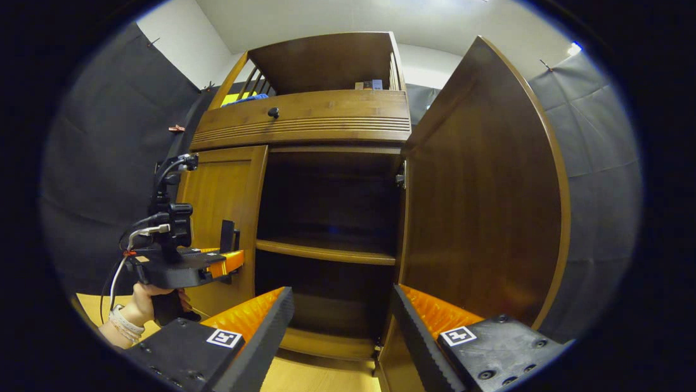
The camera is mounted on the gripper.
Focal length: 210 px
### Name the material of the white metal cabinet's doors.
The cabinet is brown wood, not white metal.

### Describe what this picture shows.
A fisheye view shows a brown wooden cabinet with its doors open and empty shelves inside, with black and orange gripper fingers in front and a hand holding another gripper device at the left.

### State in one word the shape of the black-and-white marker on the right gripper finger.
Square

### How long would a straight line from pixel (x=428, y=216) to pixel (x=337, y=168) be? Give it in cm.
About 35.8 centimetres

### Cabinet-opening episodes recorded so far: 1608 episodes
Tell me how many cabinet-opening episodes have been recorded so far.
So far, 1608 episodes have been recorded.

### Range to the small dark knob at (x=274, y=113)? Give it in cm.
About 38.8 centimetres

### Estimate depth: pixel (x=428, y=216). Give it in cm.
About 23.3 centimetres

